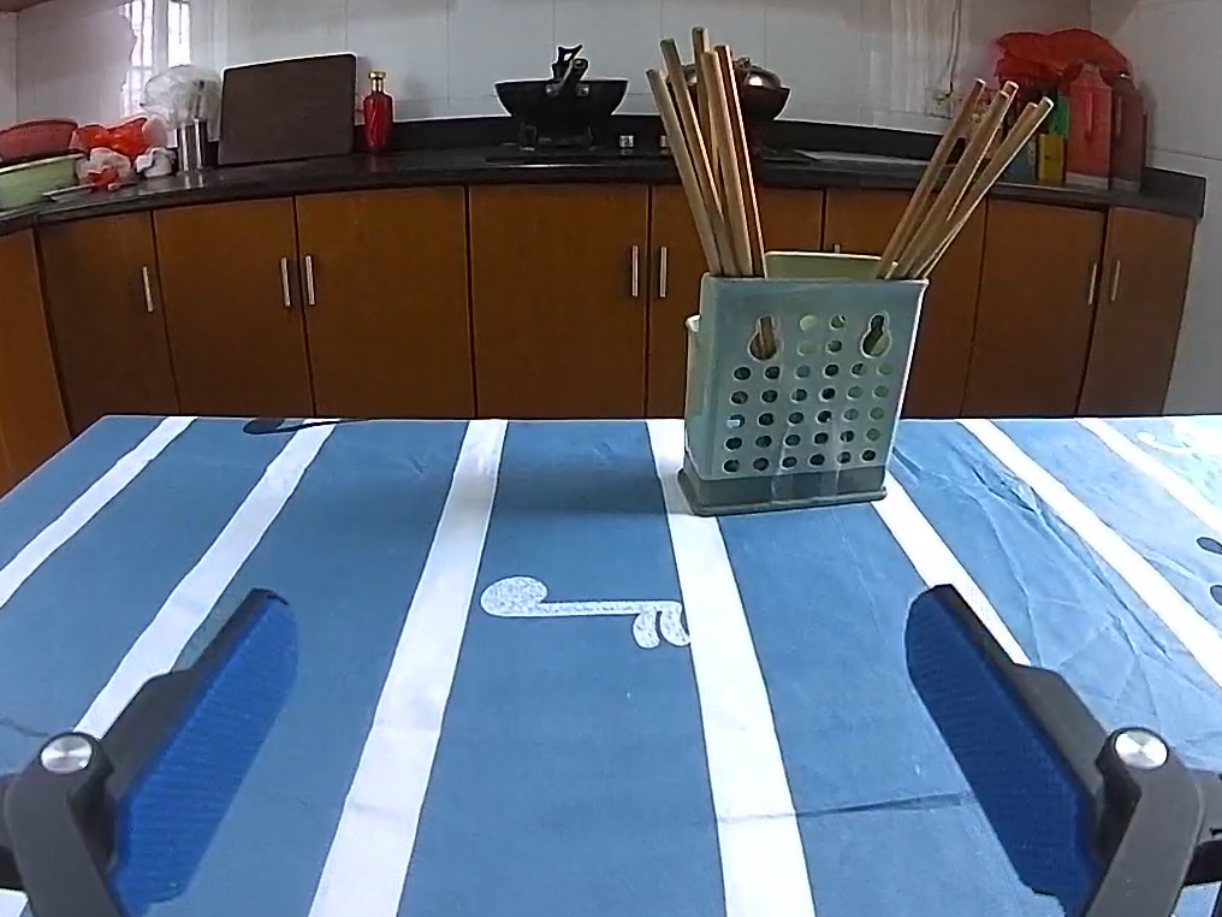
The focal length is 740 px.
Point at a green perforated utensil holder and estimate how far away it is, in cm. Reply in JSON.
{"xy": [798, 354], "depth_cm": 39.7}
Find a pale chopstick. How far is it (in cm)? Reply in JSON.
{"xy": [1031, 120], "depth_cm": 31.5}
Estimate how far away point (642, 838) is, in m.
0.218
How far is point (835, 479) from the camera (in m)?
0.436
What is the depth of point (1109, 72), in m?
1.630
